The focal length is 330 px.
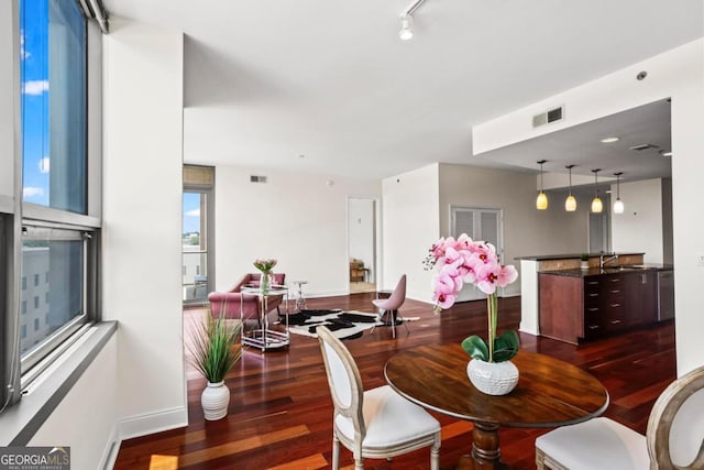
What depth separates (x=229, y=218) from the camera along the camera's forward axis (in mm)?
6863

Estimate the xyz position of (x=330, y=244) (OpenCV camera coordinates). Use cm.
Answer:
(-50, 23, 782)

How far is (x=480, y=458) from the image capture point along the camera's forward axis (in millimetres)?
1601

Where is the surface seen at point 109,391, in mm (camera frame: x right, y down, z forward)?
(-1479, 952, 2037)

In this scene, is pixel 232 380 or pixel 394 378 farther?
pixel 232 380

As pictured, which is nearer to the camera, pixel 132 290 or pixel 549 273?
pixel 132 290

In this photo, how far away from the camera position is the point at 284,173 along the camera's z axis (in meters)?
7.41

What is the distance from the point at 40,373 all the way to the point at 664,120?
5021 millimetres

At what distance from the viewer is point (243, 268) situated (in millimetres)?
6938

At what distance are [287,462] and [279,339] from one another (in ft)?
7.79

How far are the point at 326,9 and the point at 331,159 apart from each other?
13.6ft

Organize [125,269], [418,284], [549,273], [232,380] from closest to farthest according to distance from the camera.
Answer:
[125,269], [232,380], [549,273], [418,284]

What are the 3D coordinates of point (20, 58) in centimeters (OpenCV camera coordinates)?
(-126, -67, 127)

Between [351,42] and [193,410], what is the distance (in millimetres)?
3109

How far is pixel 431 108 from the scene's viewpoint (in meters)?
3.91

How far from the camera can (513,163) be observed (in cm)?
526

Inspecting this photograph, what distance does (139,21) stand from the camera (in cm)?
229

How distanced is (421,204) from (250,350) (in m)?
4.62

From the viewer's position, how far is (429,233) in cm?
689

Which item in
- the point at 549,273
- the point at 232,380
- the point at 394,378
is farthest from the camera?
the point at 549,273

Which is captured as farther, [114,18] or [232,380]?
[232,380]

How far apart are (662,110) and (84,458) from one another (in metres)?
4.77

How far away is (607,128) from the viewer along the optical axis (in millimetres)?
3477
